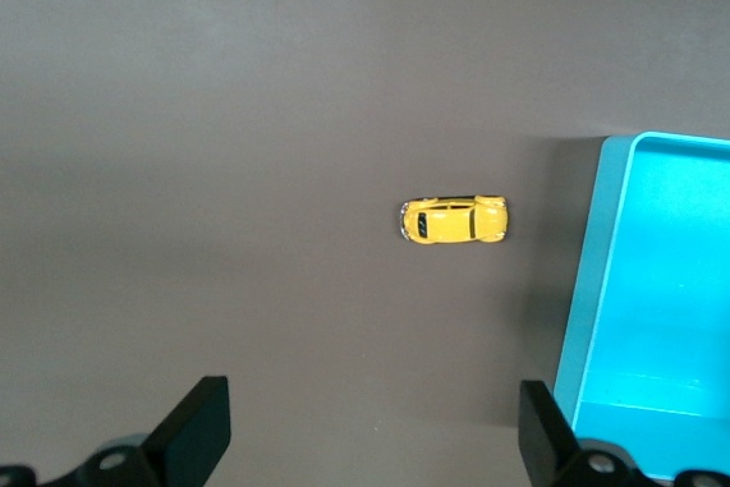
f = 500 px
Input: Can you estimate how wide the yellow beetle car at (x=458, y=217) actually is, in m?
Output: 0.046 m.
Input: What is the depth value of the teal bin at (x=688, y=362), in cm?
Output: 54.3 cm.
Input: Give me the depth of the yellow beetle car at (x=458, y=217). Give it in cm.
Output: 49.4 cm.
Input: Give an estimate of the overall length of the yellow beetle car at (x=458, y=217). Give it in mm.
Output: 109 mm.
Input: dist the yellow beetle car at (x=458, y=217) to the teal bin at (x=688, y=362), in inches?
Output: 12.2 in.
